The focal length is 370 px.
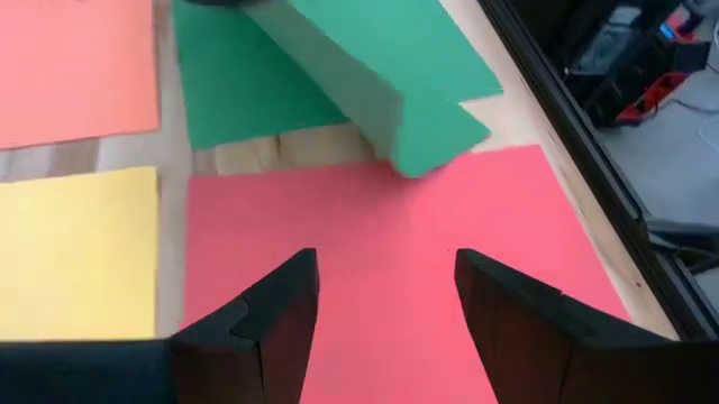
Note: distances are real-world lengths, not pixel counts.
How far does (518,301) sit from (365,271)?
0.192m

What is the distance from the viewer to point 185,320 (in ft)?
0.754

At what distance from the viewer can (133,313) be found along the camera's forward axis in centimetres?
22.8

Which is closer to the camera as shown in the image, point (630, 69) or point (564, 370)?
point (564, 370)

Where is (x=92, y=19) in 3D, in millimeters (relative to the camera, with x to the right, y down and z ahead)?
(-261, -181, 357)

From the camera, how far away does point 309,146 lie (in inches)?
12.27

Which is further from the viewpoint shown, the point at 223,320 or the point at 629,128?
the point at 629,128

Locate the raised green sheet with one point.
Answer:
(371,77)

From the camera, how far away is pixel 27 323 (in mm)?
218

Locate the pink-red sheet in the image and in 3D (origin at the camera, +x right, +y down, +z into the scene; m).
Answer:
(382, 258), at (0.019, 0.041, 0.268)

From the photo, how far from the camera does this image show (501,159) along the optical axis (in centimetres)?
33.0

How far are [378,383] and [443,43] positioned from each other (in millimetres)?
353

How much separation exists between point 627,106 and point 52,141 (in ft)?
5.746

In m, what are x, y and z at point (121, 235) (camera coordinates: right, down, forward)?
(-0.163, 0.022, 0.252)

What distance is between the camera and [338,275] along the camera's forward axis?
0.257 metres

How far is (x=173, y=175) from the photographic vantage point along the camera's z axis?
0.282m

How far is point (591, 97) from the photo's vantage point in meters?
1.077

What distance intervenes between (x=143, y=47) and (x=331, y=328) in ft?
1.040

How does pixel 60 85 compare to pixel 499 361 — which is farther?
pixel 60 85
